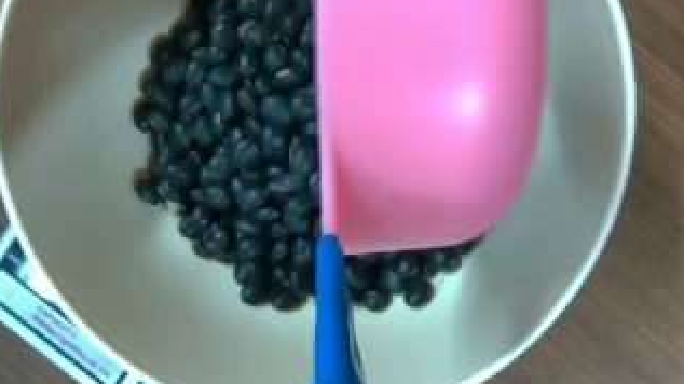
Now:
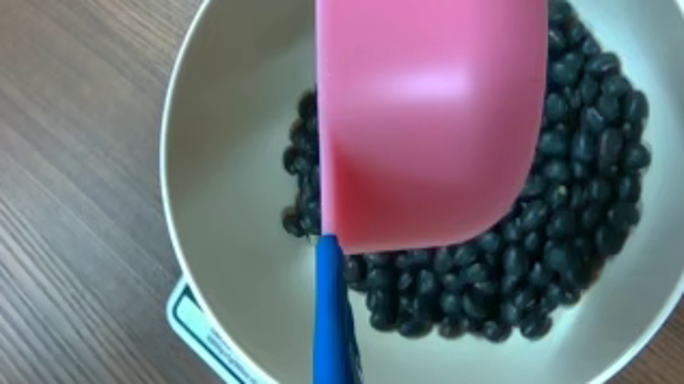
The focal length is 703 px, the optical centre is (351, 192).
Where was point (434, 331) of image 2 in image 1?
[309, 303]
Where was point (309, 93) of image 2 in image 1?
[164, 39]
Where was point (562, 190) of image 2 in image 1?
hidden
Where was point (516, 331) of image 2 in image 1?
[399, 299]
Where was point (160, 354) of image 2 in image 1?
out of view
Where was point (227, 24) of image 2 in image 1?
out of view
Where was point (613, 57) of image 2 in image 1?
hidden
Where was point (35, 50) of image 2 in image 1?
out of view
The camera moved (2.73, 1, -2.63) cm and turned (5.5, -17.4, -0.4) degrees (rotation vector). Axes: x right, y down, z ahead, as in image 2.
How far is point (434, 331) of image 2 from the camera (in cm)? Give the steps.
Match in image 1: (309, 303)
Lens distortion: small
With the camera's turn undone = (309, 303) rotated by (-5.5, 17.4, 0.4) degrees = (526, 379)
Disparity in x = 526 − 434 = 92 px
Pixels from centre = 526 − 351 = 175 px
Depth = (focal length × move right − pixels from centre × move ahead) / disparity = (703 × 2.73 − 175 × (-2.63)) / 92 = (1919.19 − (-460.25)) / 92 = 2379.44 / 92 = 25.9 cm
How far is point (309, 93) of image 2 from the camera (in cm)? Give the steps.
Match in image 1: (164, 39)
Lens distortion: small
With the camera's turn undone = (164, 39) rotated by (-5.5, 17.4, 0.4) degrees = (384, 112)
Disparity in x = 384 − 309 = 75 px
Pixels from centre = 384 − 351 = 33 px
Depth = (focal length × move right − pixels from centre × move ahead) / disparity = (703 × 2.73 − 33 × (-2.63)) / 75 = (1919.19 − (-86.79)) / 75 = 2005.98 / 75 = 26.7 cm
